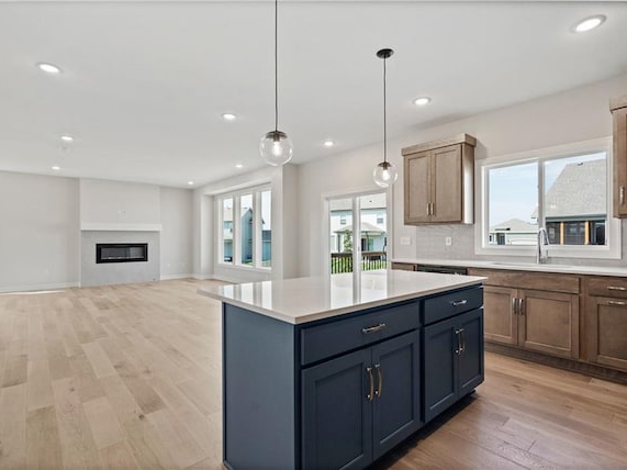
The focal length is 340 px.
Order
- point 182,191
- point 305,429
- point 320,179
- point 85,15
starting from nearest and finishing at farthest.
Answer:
point 305,429
point 85,15
point 320,179
point 182,191

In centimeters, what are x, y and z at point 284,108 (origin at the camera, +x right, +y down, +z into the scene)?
(-33, -148, 396)

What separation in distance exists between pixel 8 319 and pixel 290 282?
16.8 ft

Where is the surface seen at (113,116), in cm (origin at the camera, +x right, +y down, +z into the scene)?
(-245, -145, 415)

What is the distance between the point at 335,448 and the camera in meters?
1.50

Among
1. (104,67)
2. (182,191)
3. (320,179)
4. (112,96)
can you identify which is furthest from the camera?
(182,191)

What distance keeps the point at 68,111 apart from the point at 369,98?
3.49 metres

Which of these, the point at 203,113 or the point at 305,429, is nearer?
the point at 305,429

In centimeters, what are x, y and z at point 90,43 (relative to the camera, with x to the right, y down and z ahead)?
(-172, -147, 260)

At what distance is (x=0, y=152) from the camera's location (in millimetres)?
5818

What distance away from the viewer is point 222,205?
31.6 ft

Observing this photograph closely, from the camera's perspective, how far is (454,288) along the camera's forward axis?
2.19 meters

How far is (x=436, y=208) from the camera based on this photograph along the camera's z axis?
420cm

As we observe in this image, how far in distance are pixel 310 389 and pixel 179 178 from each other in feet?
26.4

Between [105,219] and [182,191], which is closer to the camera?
[105,219]

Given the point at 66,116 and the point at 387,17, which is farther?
the point at 66,116

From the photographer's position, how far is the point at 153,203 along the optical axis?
9346 millimetres

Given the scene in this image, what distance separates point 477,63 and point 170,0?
2448mm

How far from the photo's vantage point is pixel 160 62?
2.90 meters

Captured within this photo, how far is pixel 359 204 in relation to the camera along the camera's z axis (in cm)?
594

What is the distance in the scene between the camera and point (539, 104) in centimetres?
365

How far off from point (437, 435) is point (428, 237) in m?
2.94

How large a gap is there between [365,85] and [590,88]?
2173 mm
